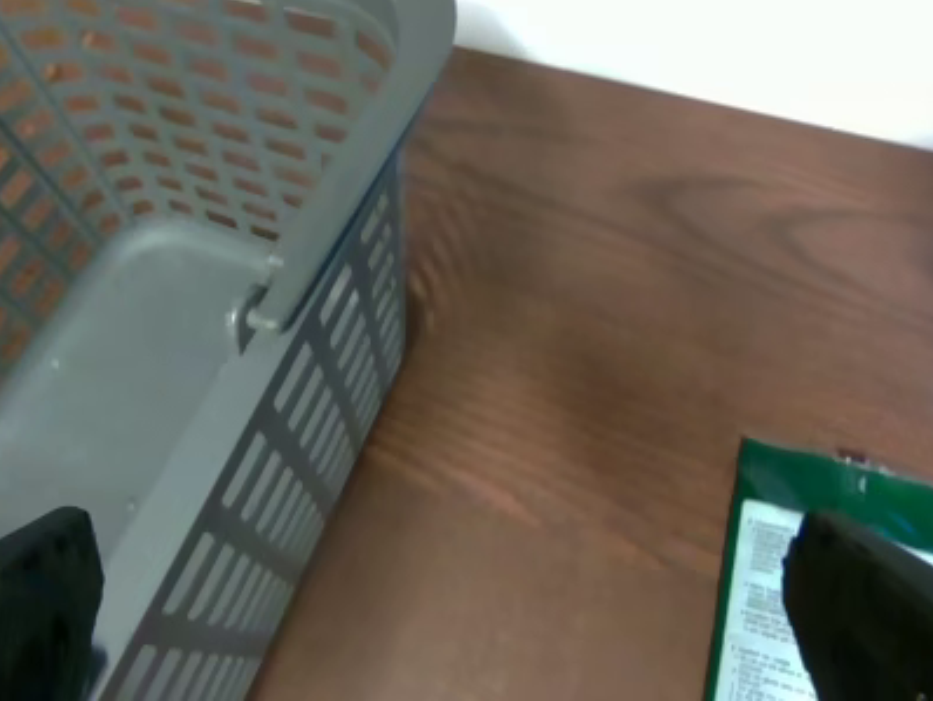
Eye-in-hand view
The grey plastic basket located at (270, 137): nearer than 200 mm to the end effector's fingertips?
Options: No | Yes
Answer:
No
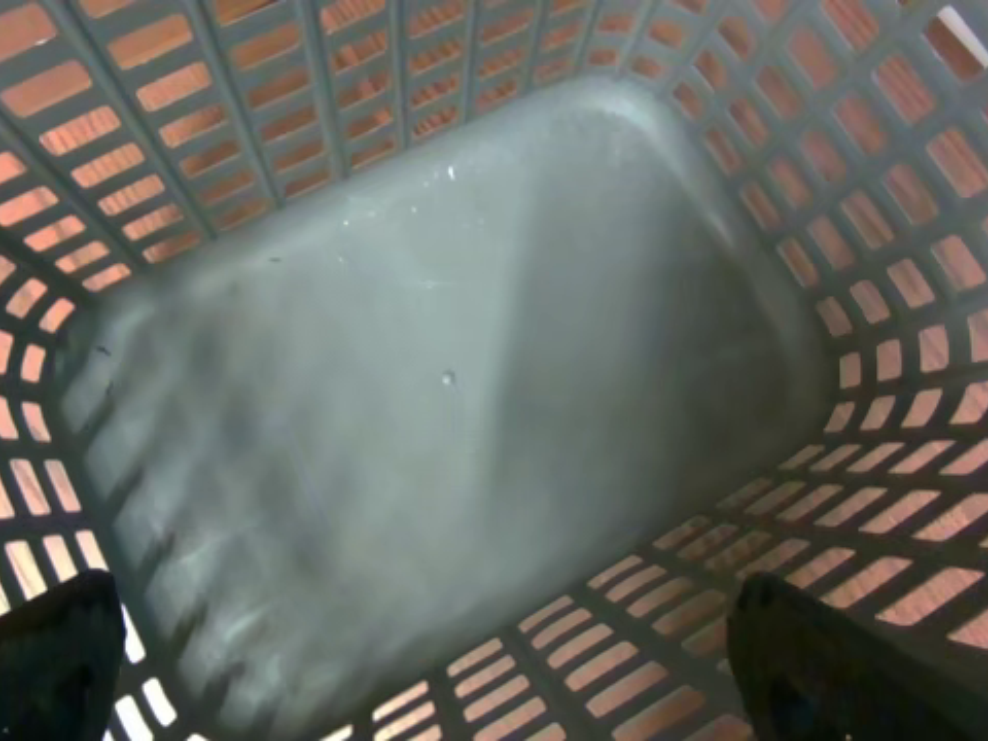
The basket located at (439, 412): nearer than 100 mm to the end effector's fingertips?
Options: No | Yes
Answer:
No
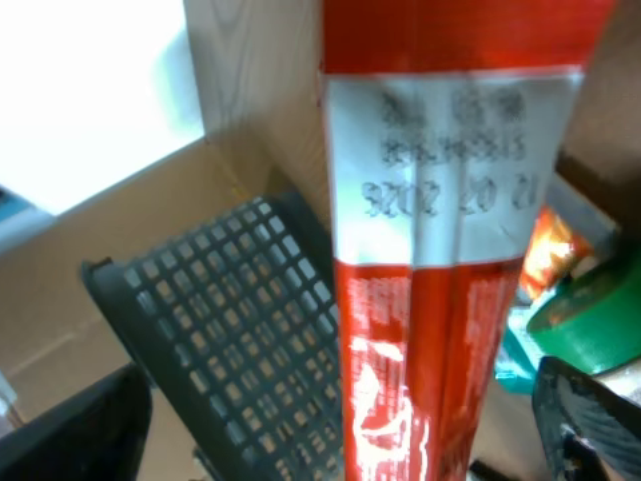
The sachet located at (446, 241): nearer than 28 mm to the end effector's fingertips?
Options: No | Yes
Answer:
No
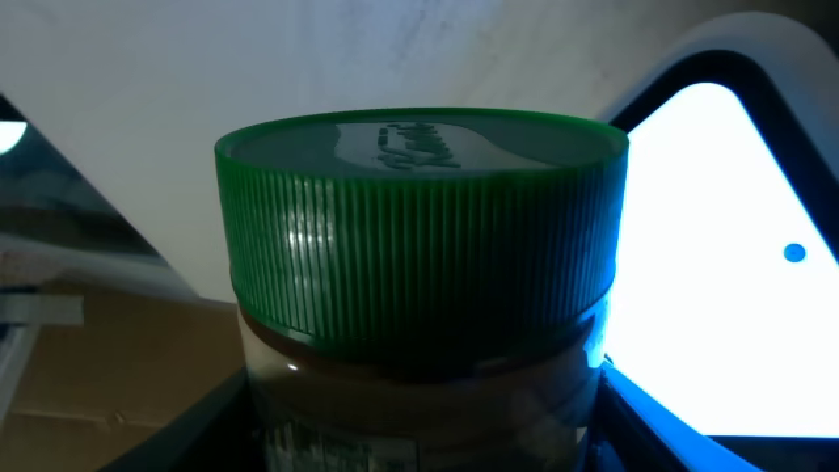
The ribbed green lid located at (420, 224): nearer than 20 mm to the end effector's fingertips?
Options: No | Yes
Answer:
No
